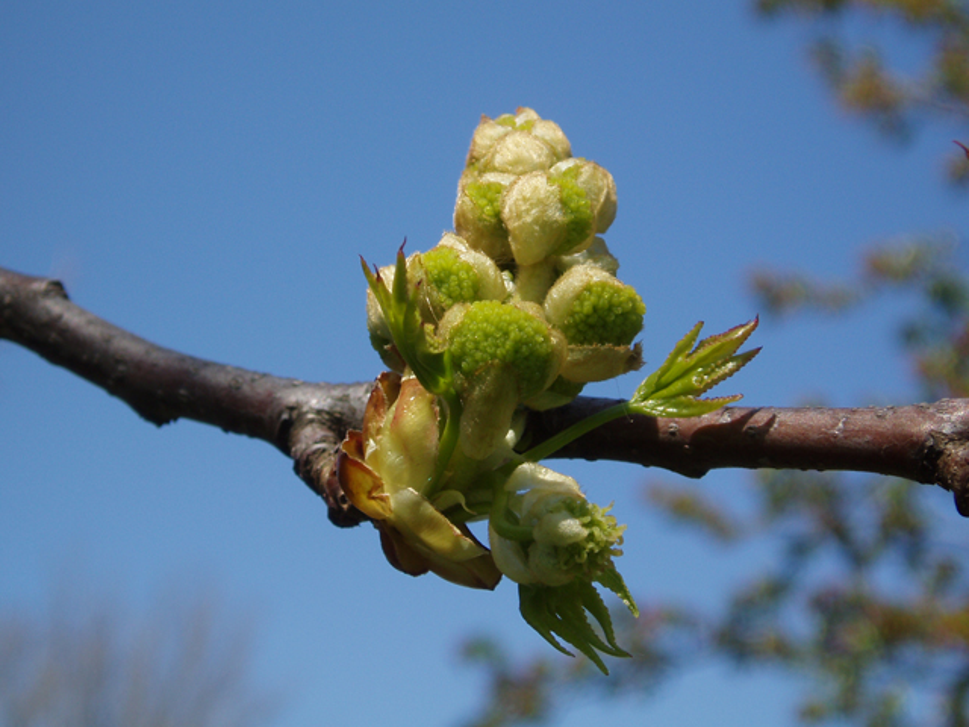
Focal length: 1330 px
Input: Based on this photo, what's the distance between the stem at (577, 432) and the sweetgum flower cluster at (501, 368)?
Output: 11mm.
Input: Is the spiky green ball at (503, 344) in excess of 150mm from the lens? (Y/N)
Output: N.
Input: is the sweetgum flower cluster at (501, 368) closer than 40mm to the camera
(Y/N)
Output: N.
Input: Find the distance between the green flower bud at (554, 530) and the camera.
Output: 80mm.
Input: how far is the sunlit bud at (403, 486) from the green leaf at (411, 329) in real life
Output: 10mm.
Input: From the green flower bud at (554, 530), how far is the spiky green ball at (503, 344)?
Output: 12mm.
